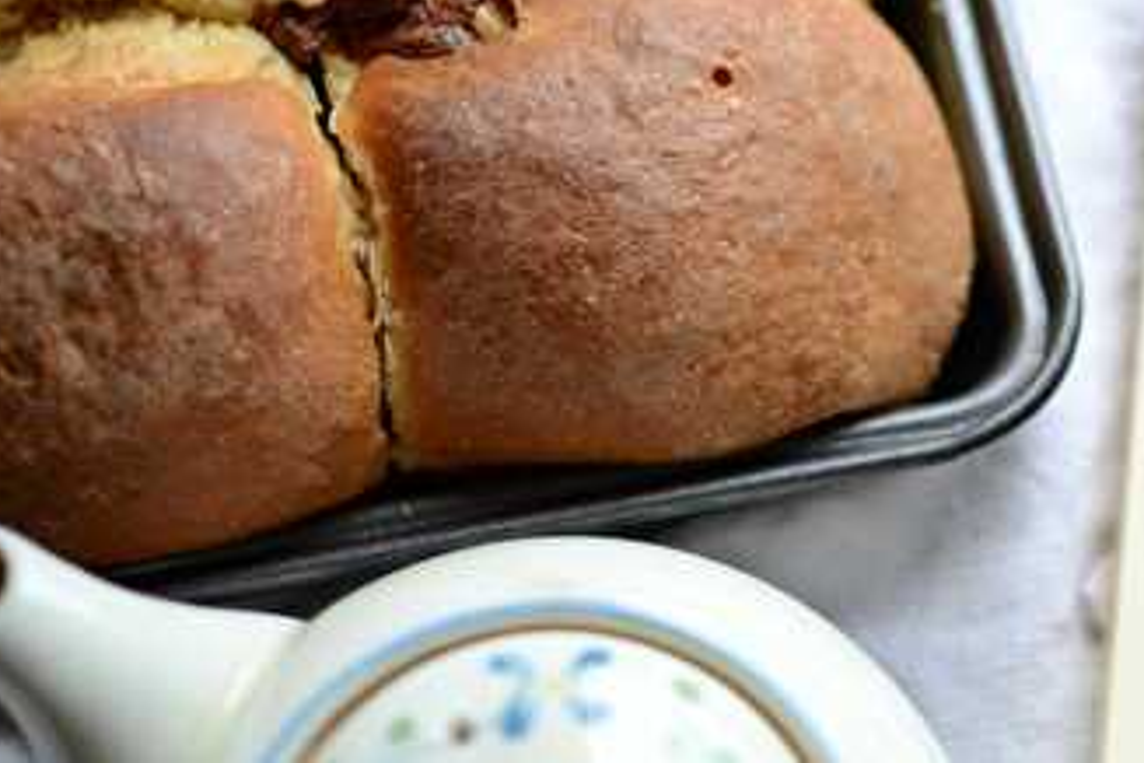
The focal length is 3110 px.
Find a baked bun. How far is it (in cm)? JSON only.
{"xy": [652, 208], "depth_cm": 41.3}
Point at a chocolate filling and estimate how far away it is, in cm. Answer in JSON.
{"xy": [393, 12], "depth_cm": 41.8}
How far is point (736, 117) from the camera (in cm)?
41.9
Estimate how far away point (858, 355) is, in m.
0.429
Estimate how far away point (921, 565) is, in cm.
46.3
